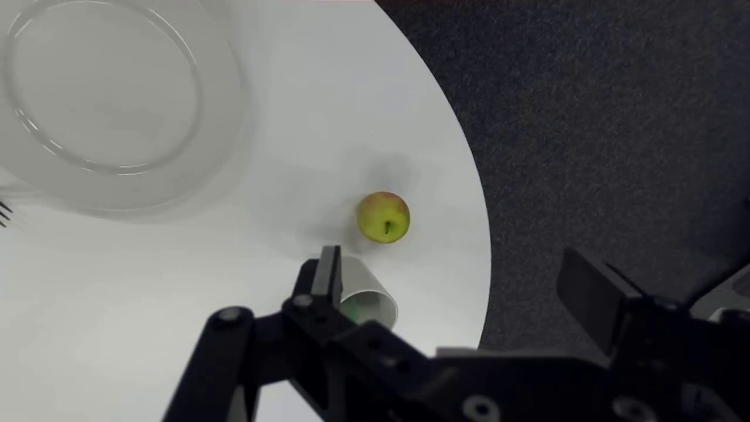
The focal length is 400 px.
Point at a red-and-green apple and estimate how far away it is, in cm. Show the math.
Location: (384, 218)
Endpoints: (355, 218), (410, 218)
Span in pixels = 410 - 355 = 55 px
Real span: about 7.1 cm
Depth = focal length * real span / span in pixels = 400 * 7.1 / 55 = 51.6 cm
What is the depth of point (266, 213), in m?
0.519
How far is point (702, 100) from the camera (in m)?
1.557
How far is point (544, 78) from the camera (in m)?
1.359
